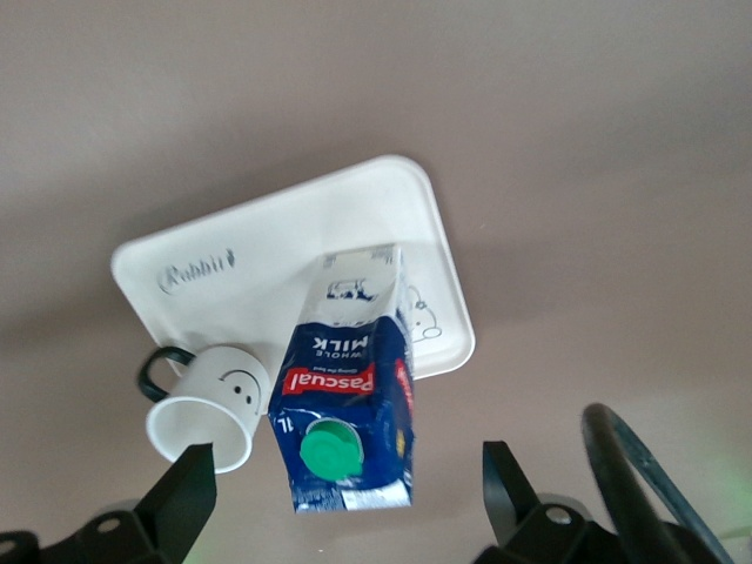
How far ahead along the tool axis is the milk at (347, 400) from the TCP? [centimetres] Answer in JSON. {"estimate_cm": 7.4}
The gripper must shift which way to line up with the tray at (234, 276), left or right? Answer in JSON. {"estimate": "left"}
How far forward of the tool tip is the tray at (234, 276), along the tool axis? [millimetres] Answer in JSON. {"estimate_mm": 273}
